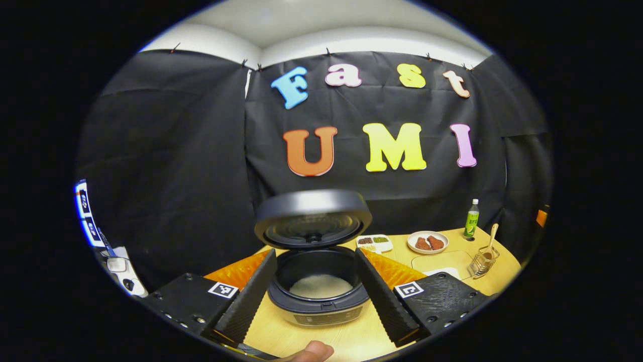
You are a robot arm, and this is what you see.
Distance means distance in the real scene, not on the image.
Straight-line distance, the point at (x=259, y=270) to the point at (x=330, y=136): 81.8 centimetres.
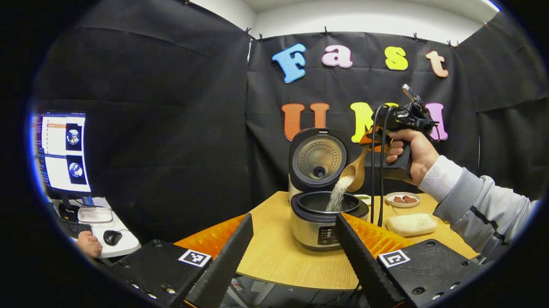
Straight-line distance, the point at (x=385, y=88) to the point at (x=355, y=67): 26.8 centimetres.
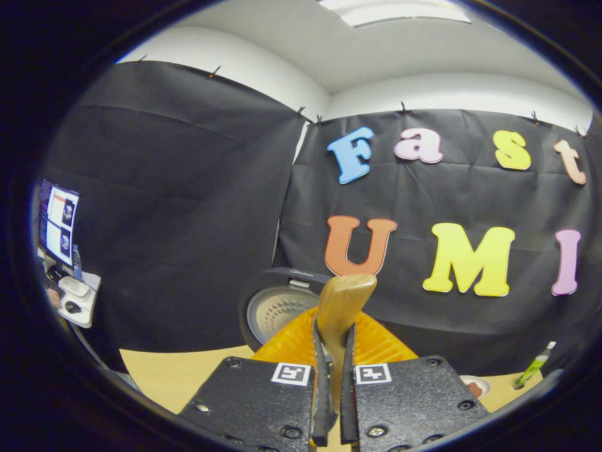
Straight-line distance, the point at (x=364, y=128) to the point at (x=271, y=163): 57.2 centimetres.
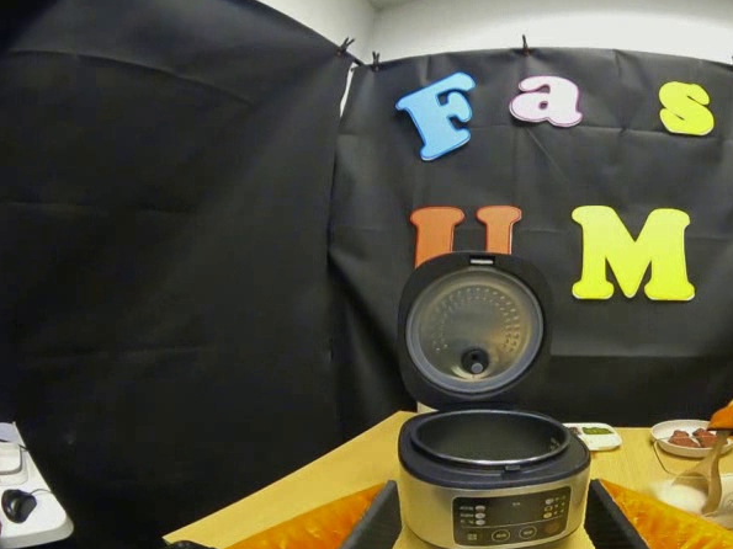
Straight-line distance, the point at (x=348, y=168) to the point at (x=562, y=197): 65.0 centimetres.
